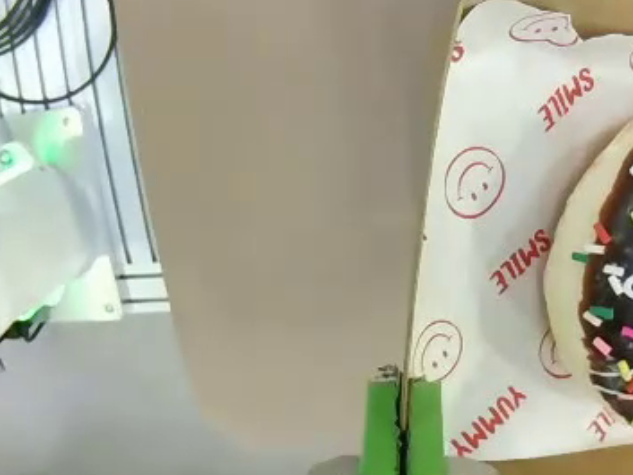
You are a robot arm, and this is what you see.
Seen from the camera, of point (56, 409) and point (199, 334) the further one is point (56, 409).
From the lens, point (217, 287) is about 53cm away.
Straight-line distance, point (199, 334) to point (56, 409): 159cm.
